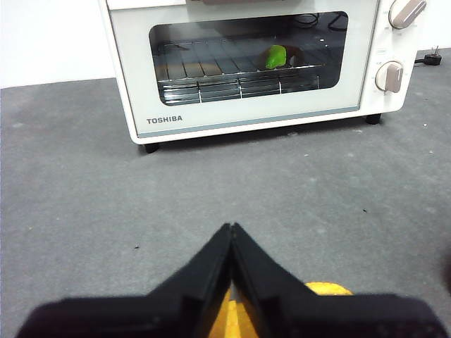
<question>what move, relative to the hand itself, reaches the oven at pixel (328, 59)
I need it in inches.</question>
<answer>right by 5 inches, then up by 2 inches, then forward by 12 inches</answer>
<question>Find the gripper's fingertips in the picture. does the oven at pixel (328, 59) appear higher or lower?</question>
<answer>higher</answer>
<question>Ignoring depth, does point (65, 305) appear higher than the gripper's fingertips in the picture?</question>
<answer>no</answer>
